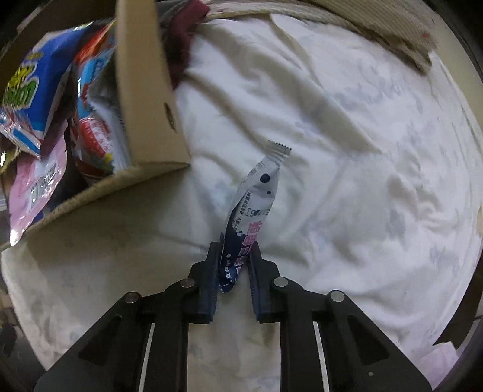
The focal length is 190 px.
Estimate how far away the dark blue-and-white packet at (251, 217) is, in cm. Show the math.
True size ≈ 1.7 cm
Endpoints: (230, 208), (263, 222)
Size in pixels = √((263 - 230)² + (222 - 208)²) = 36 px
Distance from the camera = focal length × true size / size in pixels = 190 × 1.7 / 36 = 9.0 cm
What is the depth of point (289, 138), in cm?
12.1
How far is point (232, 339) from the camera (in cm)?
10.4
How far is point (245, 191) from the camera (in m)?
0.08
